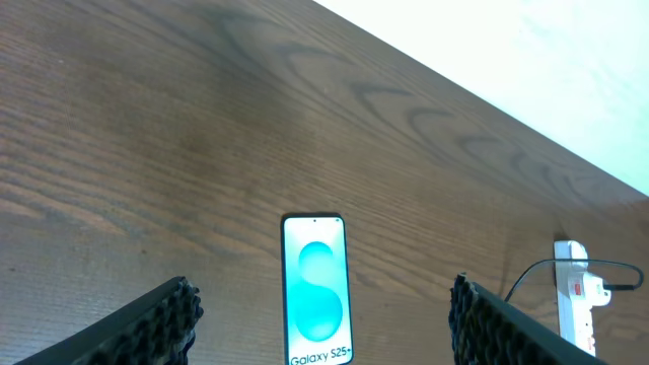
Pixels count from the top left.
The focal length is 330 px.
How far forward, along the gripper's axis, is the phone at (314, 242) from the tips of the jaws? approx. 221 millimetres
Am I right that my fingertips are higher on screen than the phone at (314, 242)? no
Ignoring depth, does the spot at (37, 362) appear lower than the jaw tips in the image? yes
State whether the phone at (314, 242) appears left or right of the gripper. left
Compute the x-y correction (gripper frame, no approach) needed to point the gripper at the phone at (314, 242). left 13 millimetres, down 143 millimetres
